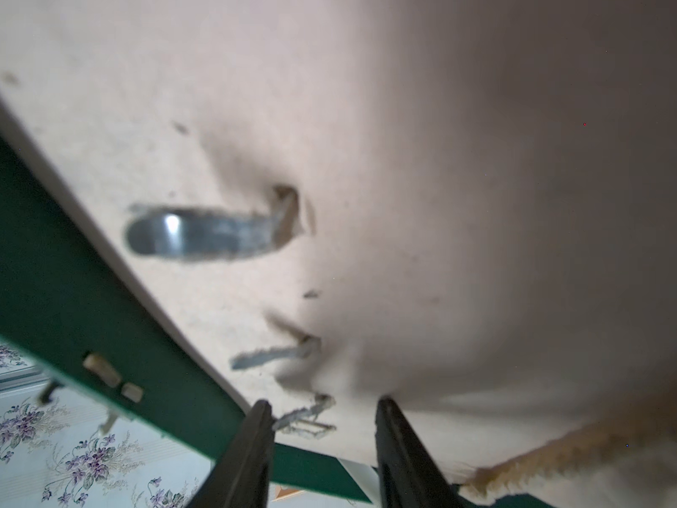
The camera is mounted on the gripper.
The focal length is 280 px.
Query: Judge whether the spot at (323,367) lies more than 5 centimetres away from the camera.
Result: Yes.
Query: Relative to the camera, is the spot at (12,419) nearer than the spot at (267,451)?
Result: No.
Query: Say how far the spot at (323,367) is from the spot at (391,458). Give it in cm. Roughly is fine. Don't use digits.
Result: Three centimetres.
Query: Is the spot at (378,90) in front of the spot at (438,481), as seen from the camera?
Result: Yes.
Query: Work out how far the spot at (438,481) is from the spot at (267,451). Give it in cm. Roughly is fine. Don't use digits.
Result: Six centimetres.
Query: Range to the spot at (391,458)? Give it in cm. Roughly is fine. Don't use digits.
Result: Seven centimetres.
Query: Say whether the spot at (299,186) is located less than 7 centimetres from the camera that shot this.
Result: Yes.
